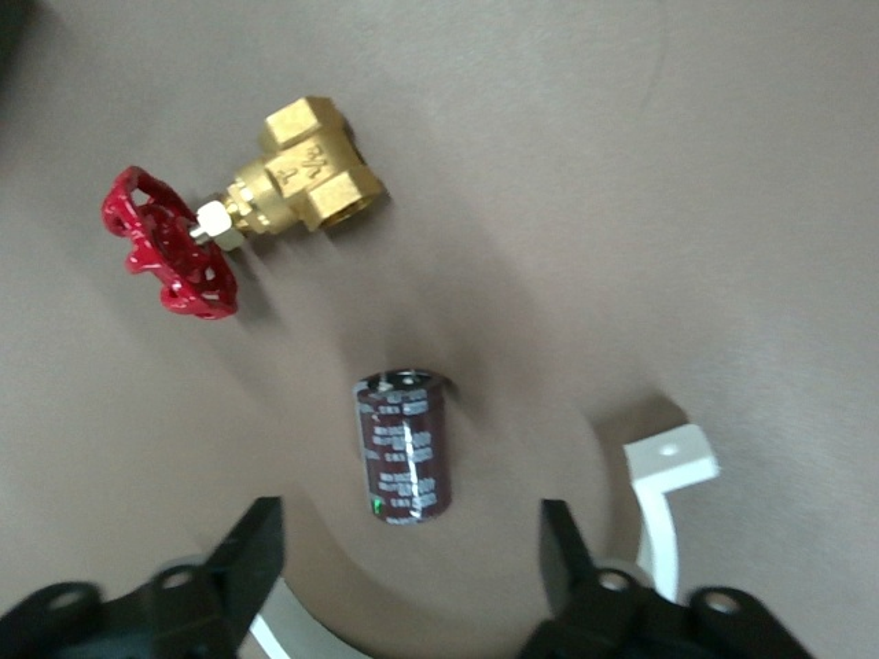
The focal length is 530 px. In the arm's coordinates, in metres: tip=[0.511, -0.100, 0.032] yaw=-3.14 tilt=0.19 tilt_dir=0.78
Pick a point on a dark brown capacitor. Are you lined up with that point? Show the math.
Dark brown capacitor: at (403, 448)
Going straight down, the gripper lands at: (418, 513)
Gap right in the picture ≈ -0.005 m
Gap up in the picture ≈ 0.023 m
Picture right, in the arm's axes = (cos(yaw), sin(yaw)) = (cos(-3.14), sin(-3.14)) = (-1.000, -0.002)
Picture up, in the arm's axes = (-sin(yaw), cos(yaw)) = (0.002, -1.000)
Move = gap right × picture right + gap up × picture up = -0.005 × (-1.000, -0.002) + 0.023 × (0.002, -1.000) = (0.005, -0.023) m
Goal = tip + move = (0.511, -0.100) + (0.005, -0.023) = (0.516, -0.123) m
Distance to move = √(0.005² + (-0.023)²) = 0.024 m
Lined up (within 0.02 m)? 0.024 ≥ 0.02, so no
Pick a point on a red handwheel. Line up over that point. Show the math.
Red handwheel: at (170, 246)
Going straight down, the gripper lands at: (418, 513)
Gap right in the picture ≈ -0.070 m
Gap up in the picture ≈ 0.089 m
Picture right, in the arm's axes = (cos(yaw), sin(yaw)) = (cos(-3.14), sin(-3.14)) = (-1.000, -0.002)
Picture up, in the arm's axes = (-sin(yaw), cos(yaw)) = (0.002, -1.000)
Move = gap right × picture right + gap up × picture up = -0.070 × (-1.000, -0.002) + 0.089 × (0.002, -1.000) = (0.070, -0.089) m
Goal = tip + move = (0.511, -0.100) + (0.070, -0.089) = (0.581, -0.189) m
Distance to move = √(0.070² + (-0.089)²) = 0.113 m
Already lined up (within 0.02 m)? 0.113 ≥ 0.02, so no
